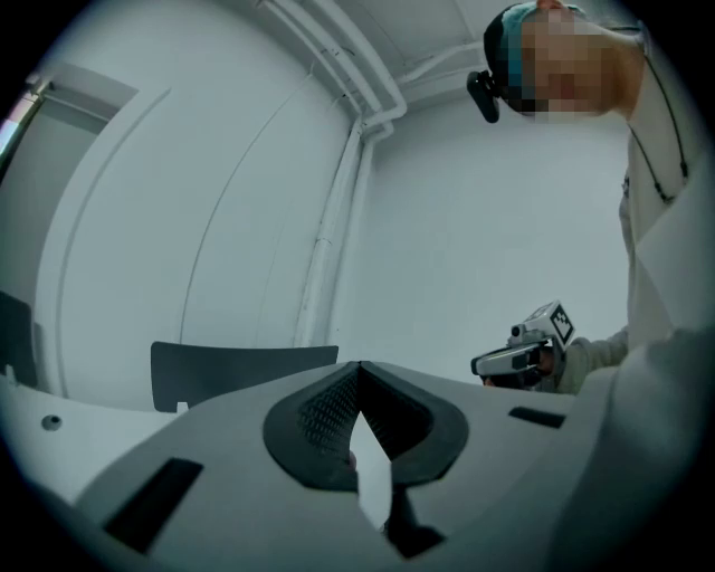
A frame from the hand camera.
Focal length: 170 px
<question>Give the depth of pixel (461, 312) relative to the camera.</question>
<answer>It's about 87 centimetres away.</answer>
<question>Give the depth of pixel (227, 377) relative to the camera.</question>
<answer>It's about 46 centimetres away.</answer>
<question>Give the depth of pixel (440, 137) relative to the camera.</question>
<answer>It's about 122 centimetres away.</answer>
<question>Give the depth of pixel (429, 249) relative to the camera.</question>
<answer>It's about 105 centimetres away.</answer>
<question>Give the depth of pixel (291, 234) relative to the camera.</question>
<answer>It's about 81 centimetres away.</answer>
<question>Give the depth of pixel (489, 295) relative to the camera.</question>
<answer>It's about 82 centimetres away.</answer>
